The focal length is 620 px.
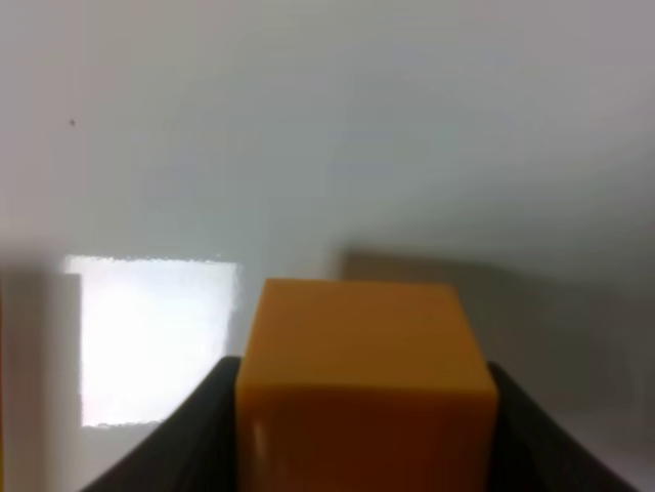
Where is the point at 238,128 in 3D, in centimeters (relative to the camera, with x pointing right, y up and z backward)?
(-2.3, 3.0, -15.3)

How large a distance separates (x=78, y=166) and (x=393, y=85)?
0.264 feet

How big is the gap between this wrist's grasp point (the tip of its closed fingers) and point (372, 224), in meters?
0.05

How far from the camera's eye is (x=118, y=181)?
156 mm

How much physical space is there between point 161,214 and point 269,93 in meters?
0.04

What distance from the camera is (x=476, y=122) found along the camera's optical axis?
150mm

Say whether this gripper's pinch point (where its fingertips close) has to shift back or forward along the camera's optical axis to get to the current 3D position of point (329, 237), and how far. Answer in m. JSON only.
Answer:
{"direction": "forward", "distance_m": 0.031}

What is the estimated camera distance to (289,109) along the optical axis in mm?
152

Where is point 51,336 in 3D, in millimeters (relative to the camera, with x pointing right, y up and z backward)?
(-72, -22, -161)

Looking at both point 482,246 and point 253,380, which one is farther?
point 482,246

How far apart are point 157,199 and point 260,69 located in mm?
41

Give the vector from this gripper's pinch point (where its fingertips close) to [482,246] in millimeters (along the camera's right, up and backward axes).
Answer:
(33, 31, -30)

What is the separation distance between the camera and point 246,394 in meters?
0.10

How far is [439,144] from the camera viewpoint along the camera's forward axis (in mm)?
151

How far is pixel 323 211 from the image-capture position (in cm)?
15.4

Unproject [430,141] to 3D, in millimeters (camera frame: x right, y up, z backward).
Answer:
(24, 26, -151)

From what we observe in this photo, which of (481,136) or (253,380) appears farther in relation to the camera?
(481,136)

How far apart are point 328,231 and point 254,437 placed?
6.8cm

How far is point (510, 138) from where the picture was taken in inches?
5.92

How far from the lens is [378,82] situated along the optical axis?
5.90 inches

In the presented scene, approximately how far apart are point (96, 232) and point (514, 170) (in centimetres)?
10.5

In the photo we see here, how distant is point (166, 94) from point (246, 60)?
0.070ft

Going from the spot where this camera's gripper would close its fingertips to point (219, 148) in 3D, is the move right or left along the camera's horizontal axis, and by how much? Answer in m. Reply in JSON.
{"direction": "left", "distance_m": 0.031}

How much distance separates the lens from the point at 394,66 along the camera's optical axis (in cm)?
14.9
